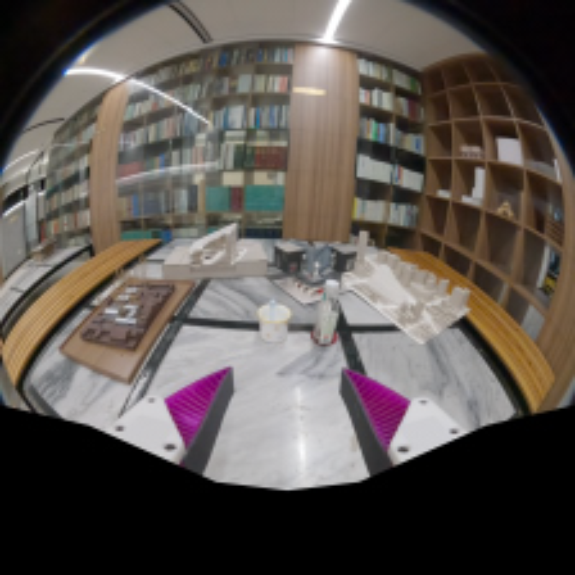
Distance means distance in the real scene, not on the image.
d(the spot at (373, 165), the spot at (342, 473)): 8.7 feet
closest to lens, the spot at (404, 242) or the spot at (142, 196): the spot at (142, 196)
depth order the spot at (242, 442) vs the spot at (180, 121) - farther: the spot at (180, 121)
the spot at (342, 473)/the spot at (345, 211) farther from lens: the spot at (345, 211)
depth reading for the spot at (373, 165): 7.0 feet
